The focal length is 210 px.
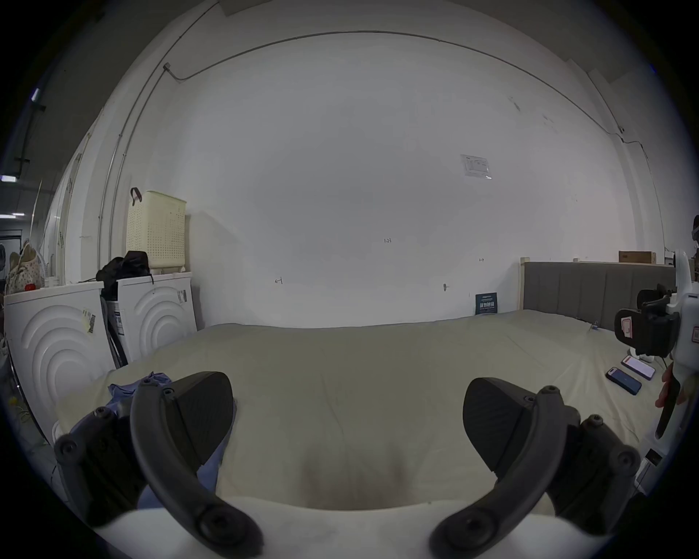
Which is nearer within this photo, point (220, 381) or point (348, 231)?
point (220, 381)

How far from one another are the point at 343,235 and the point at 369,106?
930 mm

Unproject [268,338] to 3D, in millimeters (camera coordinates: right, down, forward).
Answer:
(-390, 278, 915)

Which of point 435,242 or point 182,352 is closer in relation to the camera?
point 182,352

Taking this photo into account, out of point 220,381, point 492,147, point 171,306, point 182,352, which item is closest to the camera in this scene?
point 220,381

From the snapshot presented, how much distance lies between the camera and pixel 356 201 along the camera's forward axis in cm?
111.0

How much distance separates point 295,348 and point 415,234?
865 mm

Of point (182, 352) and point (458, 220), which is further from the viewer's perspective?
point (458, 220)

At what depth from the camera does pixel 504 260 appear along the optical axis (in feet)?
3.664

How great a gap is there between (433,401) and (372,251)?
33.72 inches

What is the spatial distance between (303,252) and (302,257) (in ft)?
0.102

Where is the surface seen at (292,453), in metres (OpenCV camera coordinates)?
(-0.102, 0.307, 0.271)

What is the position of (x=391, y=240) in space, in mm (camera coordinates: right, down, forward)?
(230, -225, 1125)

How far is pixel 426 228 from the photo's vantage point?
1.117 meters

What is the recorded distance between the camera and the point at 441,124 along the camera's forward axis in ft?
3.470

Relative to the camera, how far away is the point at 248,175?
1.103 meters

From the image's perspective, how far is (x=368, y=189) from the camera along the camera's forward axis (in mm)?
1103

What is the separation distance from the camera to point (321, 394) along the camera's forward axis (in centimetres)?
47.1

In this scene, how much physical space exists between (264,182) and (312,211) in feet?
1.231

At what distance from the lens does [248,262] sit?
115.0 centimetres

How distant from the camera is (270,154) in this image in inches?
42.87

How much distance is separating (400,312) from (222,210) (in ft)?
4.210

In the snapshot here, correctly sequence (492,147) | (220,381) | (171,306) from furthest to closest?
(492,147) > (171,306) > (220,381)
